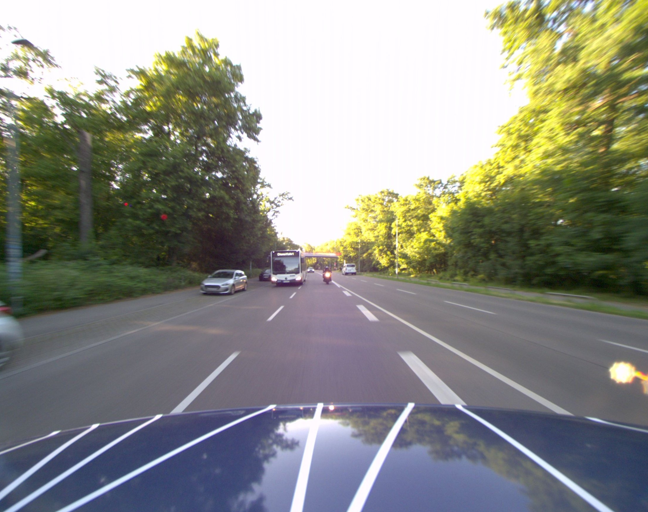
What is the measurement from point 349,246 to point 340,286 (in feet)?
192

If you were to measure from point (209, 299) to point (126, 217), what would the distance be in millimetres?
10249

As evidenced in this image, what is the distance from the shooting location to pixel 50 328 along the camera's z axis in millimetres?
7413

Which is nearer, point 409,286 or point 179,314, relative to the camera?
point 179,314

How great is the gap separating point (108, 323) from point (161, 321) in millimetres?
1530

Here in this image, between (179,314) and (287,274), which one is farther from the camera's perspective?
(287,274)

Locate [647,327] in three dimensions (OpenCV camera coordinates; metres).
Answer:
(8.03, 1.79, 6.70)

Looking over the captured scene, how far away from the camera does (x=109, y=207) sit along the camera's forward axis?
1800cm

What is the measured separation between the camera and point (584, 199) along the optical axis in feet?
41.3

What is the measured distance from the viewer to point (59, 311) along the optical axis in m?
9.77

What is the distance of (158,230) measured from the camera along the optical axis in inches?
699

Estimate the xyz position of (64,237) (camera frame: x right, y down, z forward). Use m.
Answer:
(-18.44, -1.30, 18.89)

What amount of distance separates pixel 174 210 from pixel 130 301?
845 centimetres

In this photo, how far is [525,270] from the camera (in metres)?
17.2

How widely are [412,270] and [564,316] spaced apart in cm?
3507

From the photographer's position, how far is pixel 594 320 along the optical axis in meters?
7.73

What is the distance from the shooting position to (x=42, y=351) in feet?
18.2

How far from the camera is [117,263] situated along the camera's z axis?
15.8 meters

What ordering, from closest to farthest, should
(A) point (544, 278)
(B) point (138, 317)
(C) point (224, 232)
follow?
1. (B) point (138, 317)
2. (A) point (544, 278)
3. (C) point (224, 232)

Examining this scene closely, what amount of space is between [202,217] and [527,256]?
21056 millimetres

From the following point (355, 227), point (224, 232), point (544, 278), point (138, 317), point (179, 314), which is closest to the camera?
point (138, 317)

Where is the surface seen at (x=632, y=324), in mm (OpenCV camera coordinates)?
(8235, 1828, 7212)

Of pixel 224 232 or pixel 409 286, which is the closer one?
pixel 409 286
